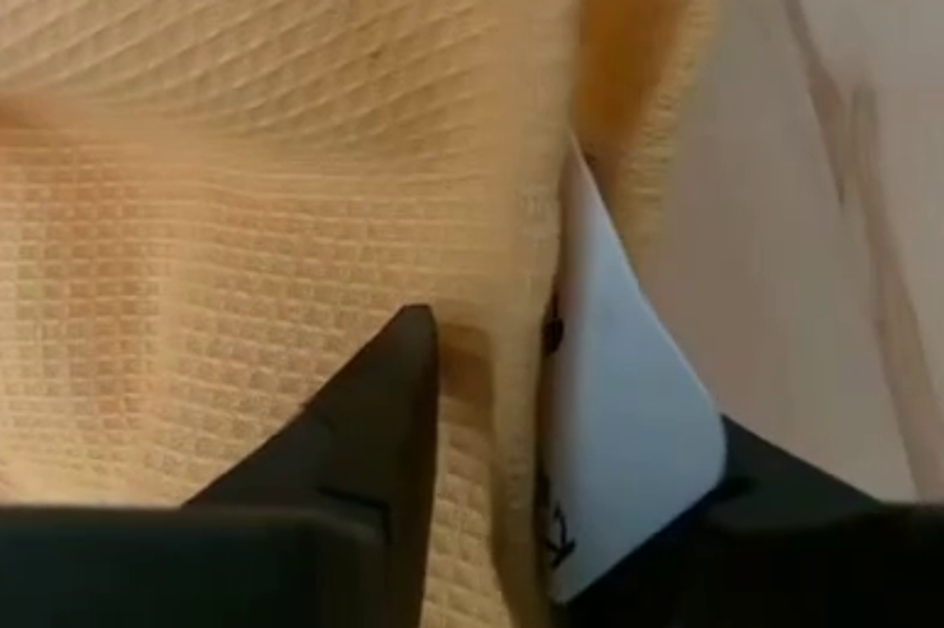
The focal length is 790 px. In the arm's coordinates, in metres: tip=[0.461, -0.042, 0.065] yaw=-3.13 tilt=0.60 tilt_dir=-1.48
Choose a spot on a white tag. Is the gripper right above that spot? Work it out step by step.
White tag: pixel (615, 431)
Spot straight below the gripper: (483, 356)
Gap right in the picture ≈ 0.011 m
Gap up in the picture ≈ -0.009 m
Picture right, in the arm's axes = (cos(yaw), sin(yaw)) = (cos(-3.13), sin(-3.13)) = (-1.000, -0.012)
Picture up, in the arm's axes = (-sin(yaw), cos(yaw)) = (0.012, -1.000)
Move = gap right × picture right + gap up × picture up = 0.011 × (-1.000, -0.012) + (-0.009) × (0.012, -1.000) = (-0.011, 0.009) m
Target = tip + move = (0.461, -0.042) + (-0.011, 0.009) = (0.450, -0.033) m
Distance to move = √((-0.011)² + 0.009²) = 0.014 m
Lined up (within 0.02 m)? 0.014 < 0.02, so yes
